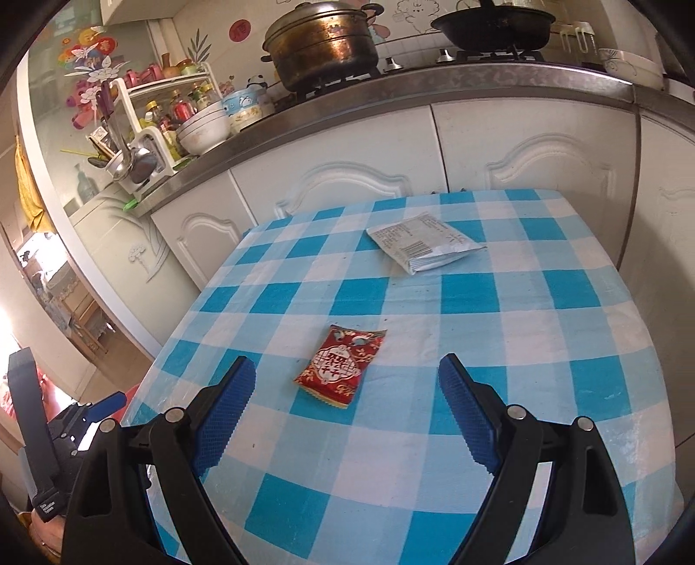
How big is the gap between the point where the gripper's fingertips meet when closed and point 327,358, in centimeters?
8.7

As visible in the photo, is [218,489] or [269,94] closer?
[218,489]

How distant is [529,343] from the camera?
0.180 metres

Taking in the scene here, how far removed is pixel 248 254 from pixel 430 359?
373 mm

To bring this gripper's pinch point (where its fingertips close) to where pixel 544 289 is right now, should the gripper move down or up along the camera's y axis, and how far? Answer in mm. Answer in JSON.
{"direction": "up", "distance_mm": 35}

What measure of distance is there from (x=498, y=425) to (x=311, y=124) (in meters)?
0.447

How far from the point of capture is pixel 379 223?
0.394 m

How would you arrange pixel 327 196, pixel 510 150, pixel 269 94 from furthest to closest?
1. pixel 269 94
2. pixel 327 196
3. pixel 510 150

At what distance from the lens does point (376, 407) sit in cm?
18.6

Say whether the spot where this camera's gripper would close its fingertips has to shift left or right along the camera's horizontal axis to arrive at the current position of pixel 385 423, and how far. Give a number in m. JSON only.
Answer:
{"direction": "right", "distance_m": 0.025}

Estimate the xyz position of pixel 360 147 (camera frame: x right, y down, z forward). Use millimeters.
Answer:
(18, -234, 403)

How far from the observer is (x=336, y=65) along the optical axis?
0.429 meters

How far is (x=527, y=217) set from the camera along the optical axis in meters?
0.301

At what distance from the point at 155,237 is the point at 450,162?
0.907m

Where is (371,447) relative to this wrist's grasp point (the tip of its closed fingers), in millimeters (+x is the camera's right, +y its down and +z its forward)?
(14, 75, 34)

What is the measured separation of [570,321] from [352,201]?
406mm

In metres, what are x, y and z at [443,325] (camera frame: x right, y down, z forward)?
(0.082, 0.033, 0.224)

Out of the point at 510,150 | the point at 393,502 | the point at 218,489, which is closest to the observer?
the point at 393,502

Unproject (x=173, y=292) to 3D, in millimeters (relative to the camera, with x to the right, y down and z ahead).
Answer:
(-633, 15, 814)

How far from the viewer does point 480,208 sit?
1.137ft

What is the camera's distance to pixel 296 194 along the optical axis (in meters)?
0.496

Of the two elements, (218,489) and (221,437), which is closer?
(221,437)

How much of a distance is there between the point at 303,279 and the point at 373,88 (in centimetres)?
29.5

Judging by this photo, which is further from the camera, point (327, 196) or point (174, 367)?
point (327, 196)

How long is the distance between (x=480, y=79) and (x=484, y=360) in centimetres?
36.0

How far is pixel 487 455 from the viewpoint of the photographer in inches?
2.43

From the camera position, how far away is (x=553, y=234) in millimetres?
259
